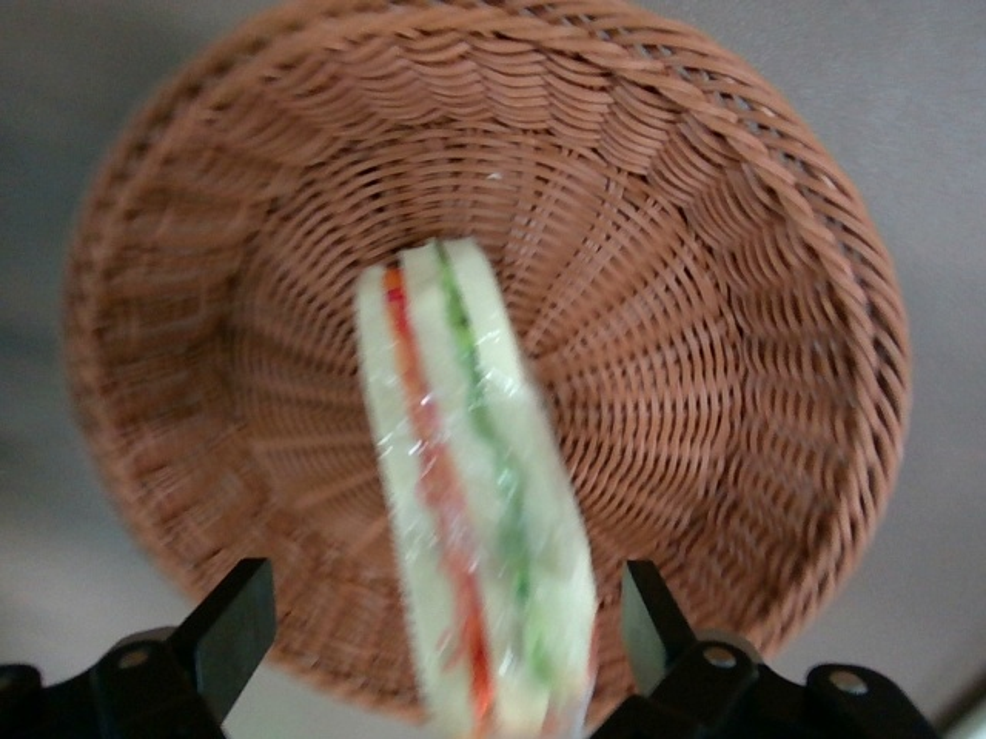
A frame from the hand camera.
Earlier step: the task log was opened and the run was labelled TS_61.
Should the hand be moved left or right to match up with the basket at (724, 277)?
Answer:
Relative to the end effector, the basket at (724, 277) falls on the right.
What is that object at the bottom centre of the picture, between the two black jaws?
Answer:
It is a sandwich wrapped in clear plastic.
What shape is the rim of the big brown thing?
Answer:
Round
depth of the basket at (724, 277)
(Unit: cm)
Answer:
Measured from the camera, the basket at (724, 277) is 21.3 cm away.
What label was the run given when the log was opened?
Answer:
TS_61
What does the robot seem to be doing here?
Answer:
Moving a wrapped sandwich into or out of a basket
